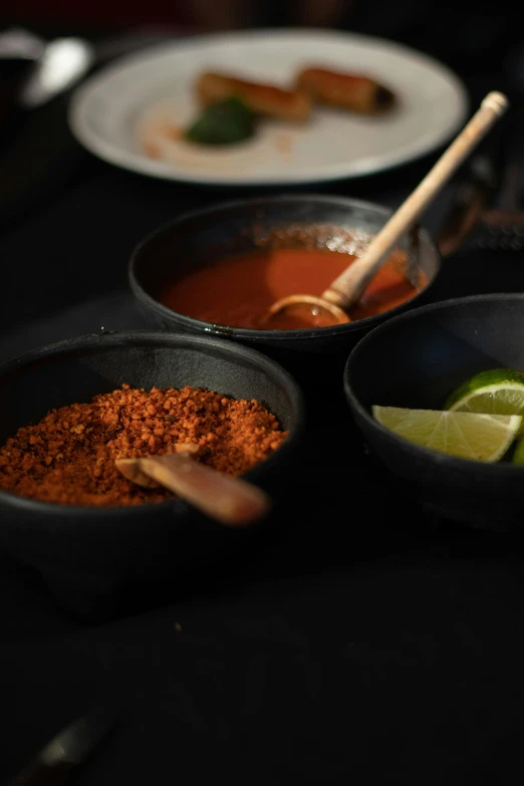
Relative to the camera, is the wooden spoon in spice powder seen at x=199, y=485 nearer than the fried food roll seen at x=255, y=96? (Y/N)
Y

how far away is the black bowl seen at x=249, y=236 from the camera in this shot
[cm] Digits only.
59.3

Based on this photo, what's the distance between the lime wedge seen at x=452, y=432 and the black bowl seen at x=249, y=236 (cm)? Digits only.
17.4

Quick one: depth of the wooden spoon in sauce seen at x=393, y=228 (cm)? Digits only.
55.3

How far does the camera sit from the white ceramic plate (cm)? Digits only.
74.2

